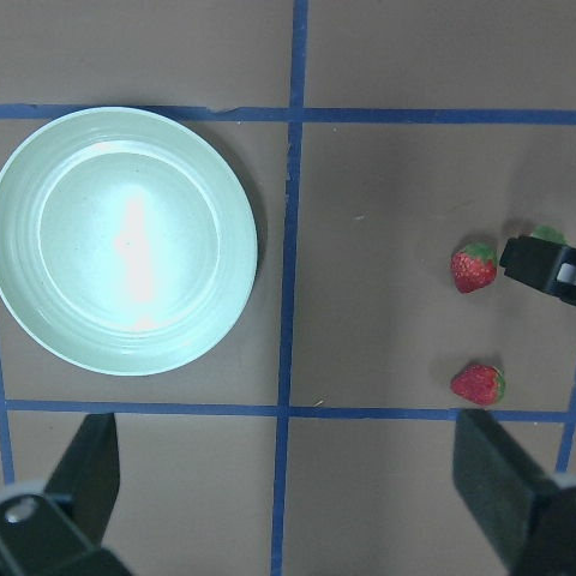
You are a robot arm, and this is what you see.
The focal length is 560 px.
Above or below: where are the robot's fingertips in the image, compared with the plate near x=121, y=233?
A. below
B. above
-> A
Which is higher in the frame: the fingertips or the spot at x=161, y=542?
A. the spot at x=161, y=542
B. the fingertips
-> B
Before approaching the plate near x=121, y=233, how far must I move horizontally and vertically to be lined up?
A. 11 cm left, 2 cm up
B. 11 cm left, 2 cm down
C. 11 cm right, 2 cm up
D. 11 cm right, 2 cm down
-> A
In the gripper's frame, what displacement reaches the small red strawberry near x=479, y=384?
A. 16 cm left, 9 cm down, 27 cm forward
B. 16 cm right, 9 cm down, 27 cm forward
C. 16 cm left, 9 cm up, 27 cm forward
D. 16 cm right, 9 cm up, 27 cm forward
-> B
